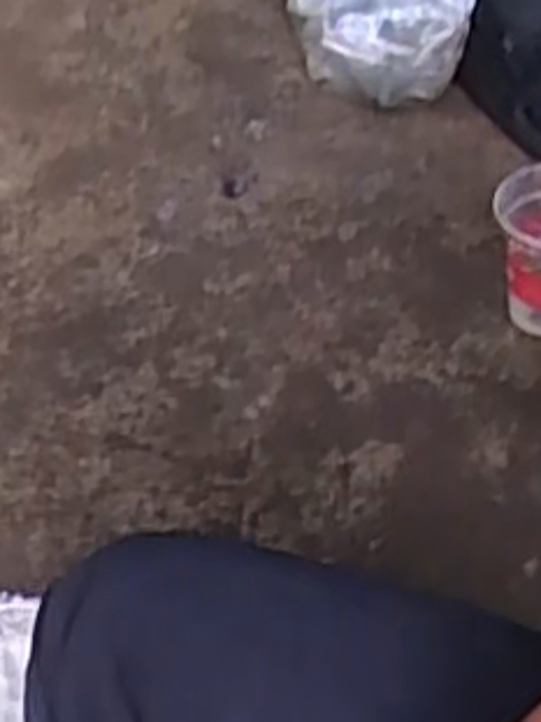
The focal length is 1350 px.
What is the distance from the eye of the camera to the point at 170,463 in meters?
0.97

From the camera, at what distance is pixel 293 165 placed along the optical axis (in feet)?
3.94

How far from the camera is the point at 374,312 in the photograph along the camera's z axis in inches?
42.11

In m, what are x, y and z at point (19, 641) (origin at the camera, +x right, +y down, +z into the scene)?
(-0.161, 0.180, 0.861)

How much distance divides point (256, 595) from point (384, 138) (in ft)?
2.40

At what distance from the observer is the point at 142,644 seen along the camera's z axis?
0.55 meters

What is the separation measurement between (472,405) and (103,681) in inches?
20.51

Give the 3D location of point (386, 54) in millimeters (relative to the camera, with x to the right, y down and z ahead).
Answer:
(105, -279, 1230)

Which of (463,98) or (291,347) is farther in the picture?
(463,98)

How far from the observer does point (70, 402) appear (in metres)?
1.01

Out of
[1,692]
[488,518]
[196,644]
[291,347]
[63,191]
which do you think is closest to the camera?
[196,644]

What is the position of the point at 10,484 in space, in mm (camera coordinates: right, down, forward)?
(-186, 88, 963)

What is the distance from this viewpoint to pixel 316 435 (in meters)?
0.99

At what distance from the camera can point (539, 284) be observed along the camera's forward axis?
102.8 cm

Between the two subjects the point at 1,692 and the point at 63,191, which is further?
the point at 63,191

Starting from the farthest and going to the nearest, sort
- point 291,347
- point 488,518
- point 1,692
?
1. point 291,347
2. point 488,518
3. point 1,692

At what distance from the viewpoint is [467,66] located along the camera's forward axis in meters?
1.27

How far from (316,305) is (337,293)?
20 mm

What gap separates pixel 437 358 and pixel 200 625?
0.52 m

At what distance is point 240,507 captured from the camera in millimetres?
938

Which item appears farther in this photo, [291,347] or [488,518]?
[291,347]

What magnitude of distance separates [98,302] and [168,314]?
2.28 inches

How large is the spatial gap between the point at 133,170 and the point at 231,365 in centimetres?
25.9
